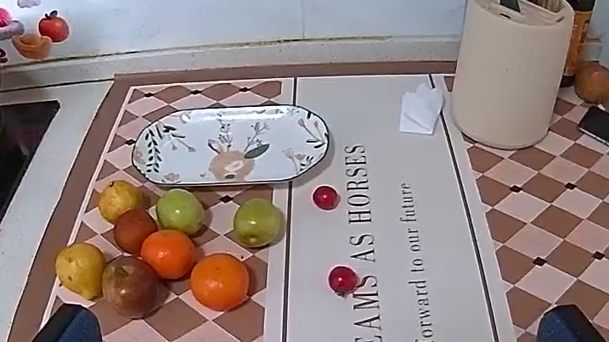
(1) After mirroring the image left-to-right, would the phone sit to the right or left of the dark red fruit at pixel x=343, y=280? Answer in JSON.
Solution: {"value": "left"}
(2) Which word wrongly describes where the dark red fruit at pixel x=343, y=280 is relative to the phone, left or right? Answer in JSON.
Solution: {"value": "right"}
